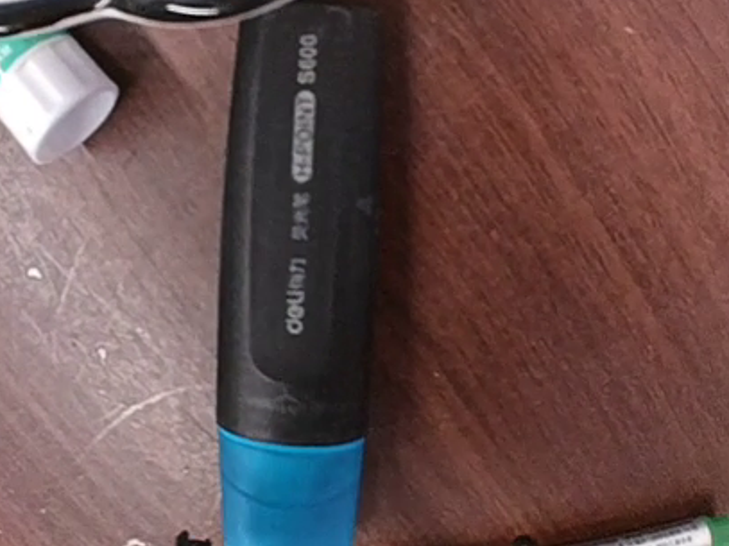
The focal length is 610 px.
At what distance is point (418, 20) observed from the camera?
9.9 cm

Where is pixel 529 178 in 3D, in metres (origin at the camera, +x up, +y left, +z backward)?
(0.017, -0.030, -0.105)

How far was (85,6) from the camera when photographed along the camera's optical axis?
0.196 ft

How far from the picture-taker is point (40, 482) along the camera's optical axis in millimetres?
124

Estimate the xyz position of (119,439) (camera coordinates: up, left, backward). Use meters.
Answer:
(-0.036, 0.052, -0.120)

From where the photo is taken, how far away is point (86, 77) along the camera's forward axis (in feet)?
0.292

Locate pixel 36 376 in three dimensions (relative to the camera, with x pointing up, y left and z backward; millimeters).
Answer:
(-23, 71, -117)

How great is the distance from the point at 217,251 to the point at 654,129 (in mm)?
85

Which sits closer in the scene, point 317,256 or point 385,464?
point 317,256

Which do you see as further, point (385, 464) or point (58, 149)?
point (385, 464)

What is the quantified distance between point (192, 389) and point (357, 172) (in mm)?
55

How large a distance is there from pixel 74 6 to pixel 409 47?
5.9cm

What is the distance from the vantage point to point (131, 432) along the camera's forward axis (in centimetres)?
11.9

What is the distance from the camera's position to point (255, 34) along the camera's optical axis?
91mm

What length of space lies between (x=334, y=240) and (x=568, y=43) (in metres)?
0.055

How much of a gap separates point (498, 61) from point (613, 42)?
0.022 m

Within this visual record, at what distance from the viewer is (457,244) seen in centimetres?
10.8

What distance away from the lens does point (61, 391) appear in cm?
11.8

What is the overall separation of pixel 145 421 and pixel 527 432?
0.256 feet

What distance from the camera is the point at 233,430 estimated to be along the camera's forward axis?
10.1 centimetres
